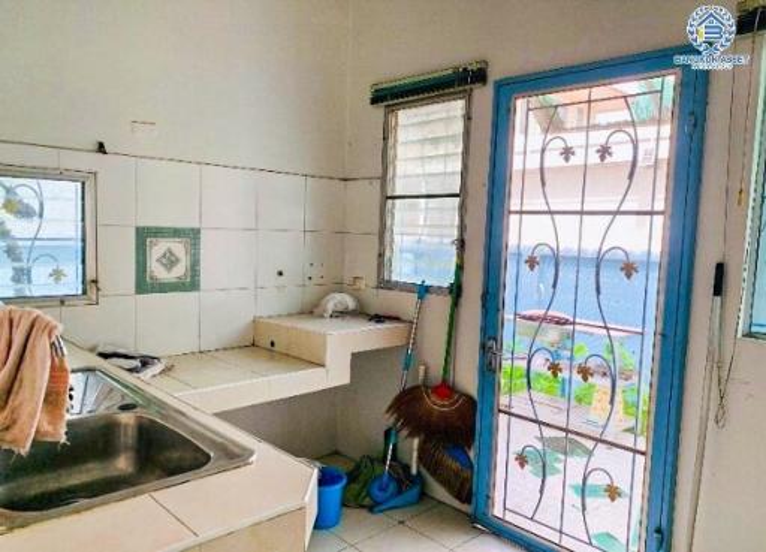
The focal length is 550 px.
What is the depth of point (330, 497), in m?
2.504
